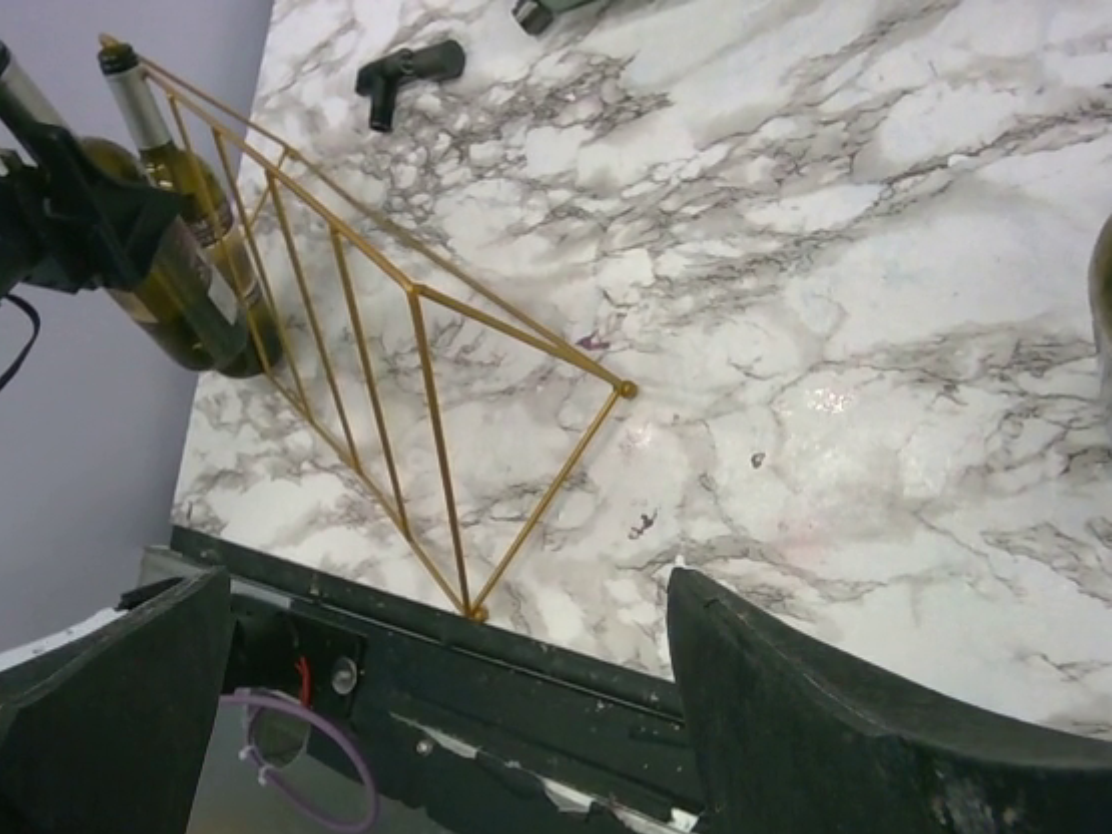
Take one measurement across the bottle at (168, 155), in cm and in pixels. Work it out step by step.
Real size ≈ 23.2 cm
Edges: (100, 51), (266, 305)
Size in the image = √((266 − 100)² + (305 − 51)²) = 303 px
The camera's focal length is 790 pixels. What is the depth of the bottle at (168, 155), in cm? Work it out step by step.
Distance from the camera = focal length × real size ÷ size in the image = 790 × 23.2 ÷ 303 = 60.5 cm
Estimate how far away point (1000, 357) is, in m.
0.39
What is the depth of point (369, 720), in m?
0.63
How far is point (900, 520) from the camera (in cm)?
40.5
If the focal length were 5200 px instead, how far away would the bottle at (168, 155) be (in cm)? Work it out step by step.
Distance from the camera = focal length × real size ÷ size in the image = 5200 × 23.2 ÷ 303 = 398.2 cm
